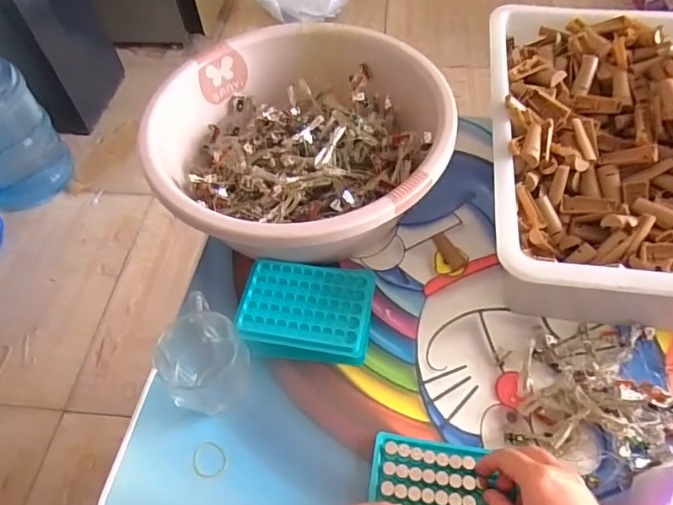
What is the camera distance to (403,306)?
1.748 ft

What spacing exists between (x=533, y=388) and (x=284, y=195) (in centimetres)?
31.6

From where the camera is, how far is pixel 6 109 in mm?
1164

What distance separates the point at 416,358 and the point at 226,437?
0.651ft

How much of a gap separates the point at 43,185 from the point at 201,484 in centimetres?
117.4

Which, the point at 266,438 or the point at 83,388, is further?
the point at 83,388

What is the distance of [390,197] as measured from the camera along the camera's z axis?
45.6 centimetres

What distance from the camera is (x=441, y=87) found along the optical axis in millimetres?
534

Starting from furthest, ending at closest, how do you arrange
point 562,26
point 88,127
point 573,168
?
1. point 88,127
2. point 562,26
3. point 573,168

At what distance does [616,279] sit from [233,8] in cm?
171.6

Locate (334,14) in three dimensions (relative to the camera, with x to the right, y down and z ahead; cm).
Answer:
(-0.7, -84.4, 175.3)

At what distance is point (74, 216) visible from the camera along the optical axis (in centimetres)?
131.0

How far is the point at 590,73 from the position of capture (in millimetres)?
566

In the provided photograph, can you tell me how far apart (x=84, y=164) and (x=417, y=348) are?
1258 millimetres

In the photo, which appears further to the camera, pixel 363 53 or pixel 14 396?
pixel 14 396

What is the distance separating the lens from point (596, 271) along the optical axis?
424 mm

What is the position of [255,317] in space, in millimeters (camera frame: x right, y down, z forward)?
(-79, 63, 481)

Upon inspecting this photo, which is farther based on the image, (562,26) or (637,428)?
(562,26)

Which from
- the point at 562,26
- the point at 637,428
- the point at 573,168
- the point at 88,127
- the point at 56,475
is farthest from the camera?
the point at 88,127

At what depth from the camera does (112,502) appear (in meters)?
0.432

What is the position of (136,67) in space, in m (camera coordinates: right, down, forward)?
(-0.662, -0.609, 1.631)

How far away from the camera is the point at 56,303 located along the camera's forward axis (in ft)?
3.787

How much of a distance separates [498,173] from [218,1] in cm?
158.4
